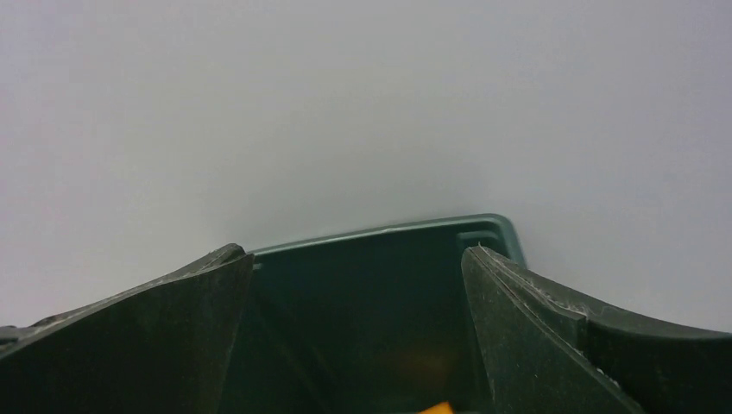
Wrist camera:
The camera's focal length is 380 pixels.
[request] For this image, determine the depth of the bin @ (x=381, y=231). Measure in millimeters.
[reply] 383 mm
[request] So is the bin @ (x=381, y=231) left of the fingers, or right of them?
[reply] right
